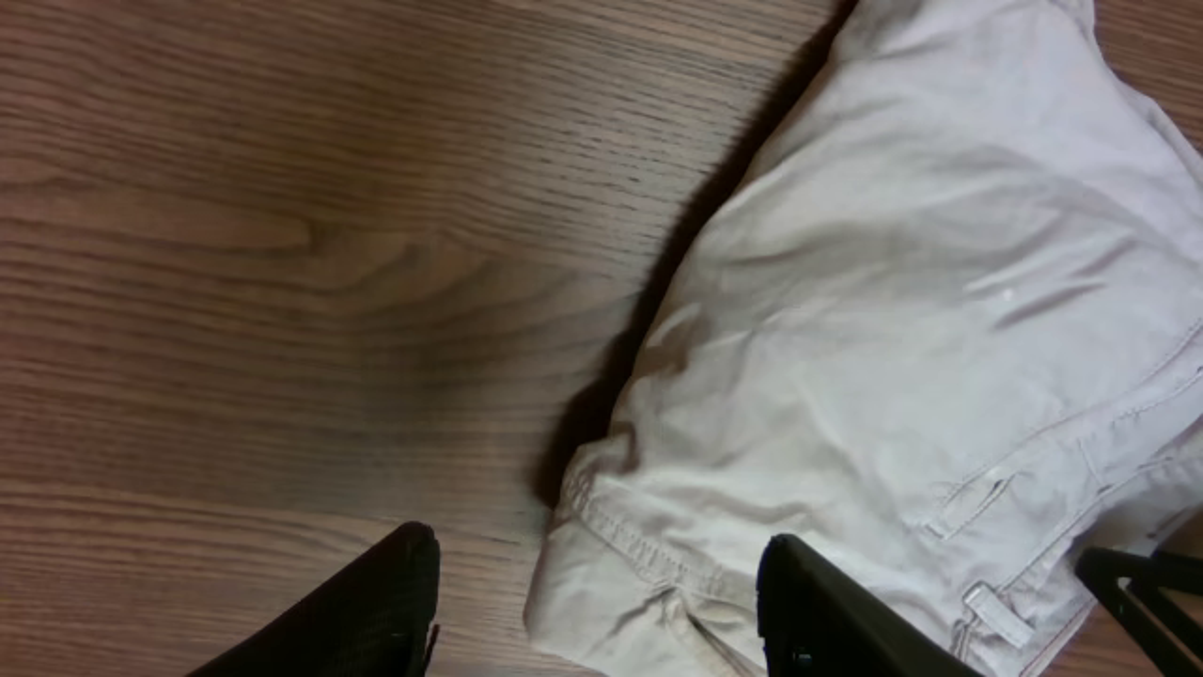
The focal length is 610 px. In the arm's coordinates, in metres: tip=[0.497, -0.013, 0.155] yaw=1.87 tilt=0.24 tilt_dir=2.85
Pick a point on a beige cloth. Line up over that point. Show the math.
Beige cloth: at (912, 397)
Going straight down, the gripper lands at: (548, 321)
Offset right in the picture ≈ 0.133 m
Offset up in the picture ≈ -0.020 m
Picture right, in the arm's axes = (cos(yaw), sin(yaw)) = (cos(1.87), sin(1.87)) = (-0.295, 0.956)
Picture up, in the arm's axes = (-sin(yaw), cos(yaw)) = (-0.956, -0.295)
Move = offset right · picture right + offset up · picture up = 0.133 · (-0.295, 0.956) + (-0.020) · (-0.956, -0.295) = (-0.020, 0.133) m
Target = tip + move = (0.497, -0.013) + (-0.020, 0.133) = (0.477, 0.120) m
Length of the move = √((-0.020)² + 0.133²) = 0.134 m
Lined up before moving (within 0.02 m)? 0.134 ≥ 0.02, so no
